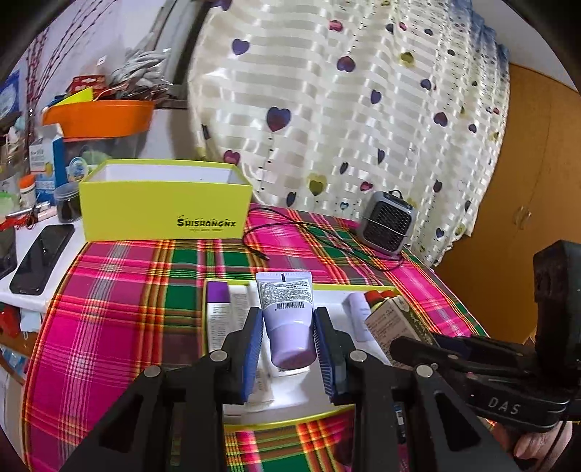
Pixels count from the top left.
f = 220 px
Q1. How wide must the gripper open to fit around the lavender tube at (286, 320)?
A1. 25 millimetres.

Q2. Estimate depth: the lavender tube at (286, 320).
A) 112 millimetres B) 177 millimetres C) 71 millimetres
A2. A

